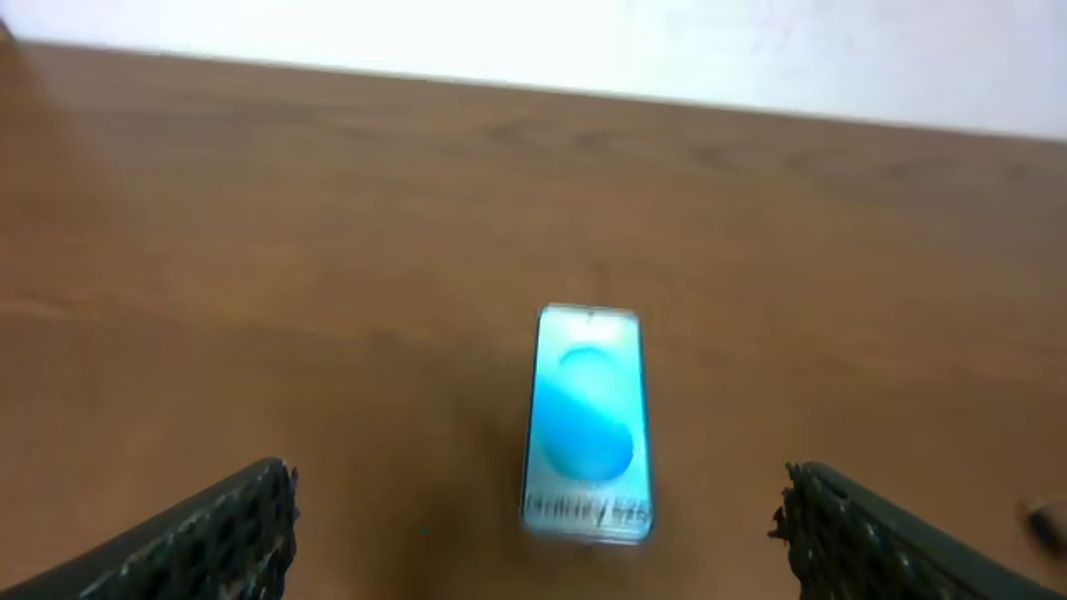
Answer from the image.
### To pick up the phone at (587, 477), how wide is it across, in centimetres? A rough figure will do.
Around 7 cm

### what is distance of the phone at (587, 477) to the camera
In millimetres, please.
Around 291 mm

